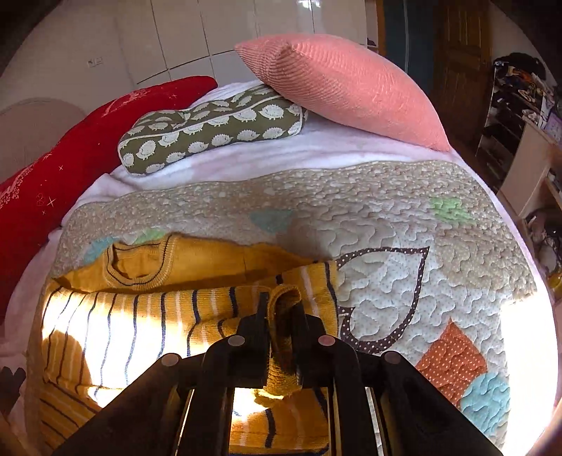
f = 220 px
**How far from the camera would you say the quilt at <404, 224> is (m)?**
0.219 metres

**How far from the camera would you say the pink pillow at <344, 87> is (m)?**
0.214 metres

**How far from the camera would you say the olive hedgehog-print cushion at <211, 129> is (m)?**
0.362 metres

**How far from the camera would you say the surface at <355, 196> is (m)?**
0.267 metres

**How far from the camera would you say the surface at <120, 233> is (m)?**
0.281 metres

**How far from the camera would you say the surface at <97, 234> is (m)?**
0.289 metres

